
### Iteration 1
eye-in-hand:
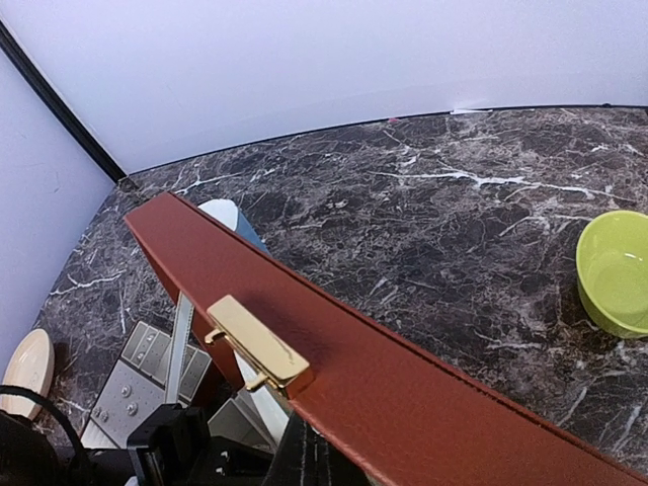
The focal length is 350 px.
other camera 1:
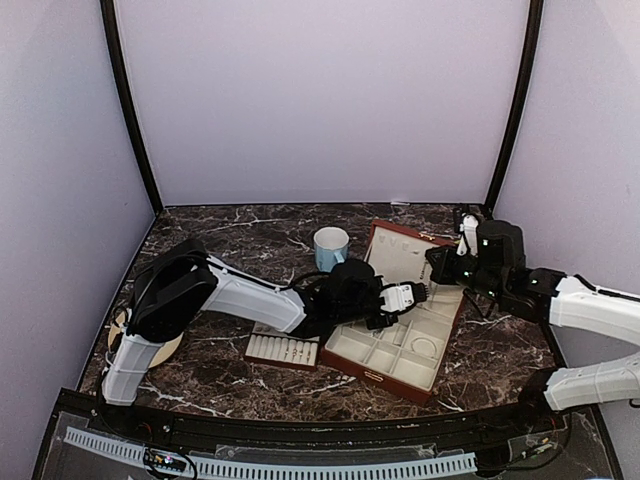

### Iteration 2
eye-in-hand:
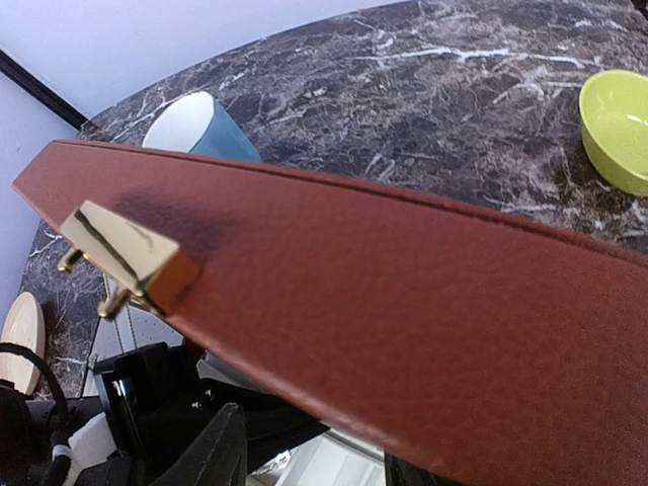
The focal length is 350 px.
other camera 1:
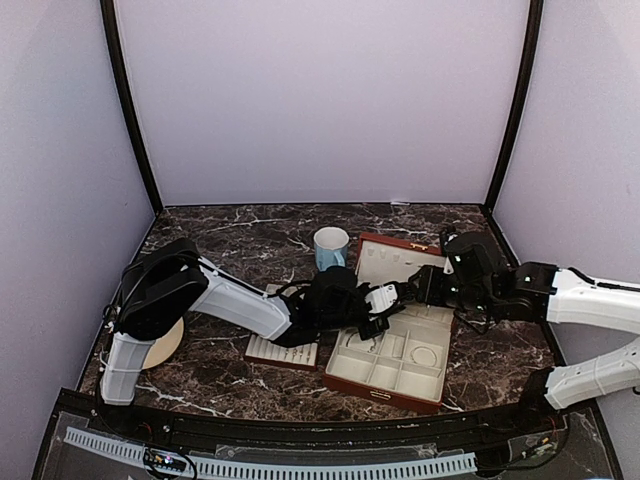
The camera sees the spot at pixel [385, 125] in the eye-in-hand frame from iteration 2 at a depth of thirty-two centimetres.
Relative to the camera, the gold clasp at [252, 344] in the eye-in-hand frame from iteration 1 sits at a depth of eight centimetres.
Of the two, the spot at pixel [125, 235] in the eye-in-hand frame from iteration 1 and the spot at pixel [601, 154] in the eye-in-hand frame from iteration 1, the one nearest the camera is the spot at pixel [601, 154] in the eye-in-hand frame from iteration 1.
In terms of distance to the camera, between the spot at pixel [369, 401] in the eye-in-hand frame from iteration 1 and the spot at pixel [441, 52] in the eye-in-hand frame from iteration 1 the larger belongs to the spot at pixel [441, 52] in the eye-in-hand frame from iteration 1.
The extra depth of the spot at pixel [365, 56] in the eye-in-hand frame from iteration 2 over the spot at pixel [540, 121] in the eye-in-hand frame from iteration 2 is twelve centimetres.
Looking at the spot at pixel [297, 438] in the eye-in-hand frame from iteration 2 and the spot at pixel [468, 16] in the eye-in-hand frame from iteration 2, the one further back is the spot at pixel [468, 16] in the eye-in-hand frame from iteration 2.
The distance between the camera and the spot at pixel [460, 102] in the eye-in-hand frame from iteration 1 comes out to forty-seven centimetres.
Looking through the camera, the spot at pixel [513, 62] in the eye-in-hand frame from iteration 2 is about twenty-nine centimetres away.
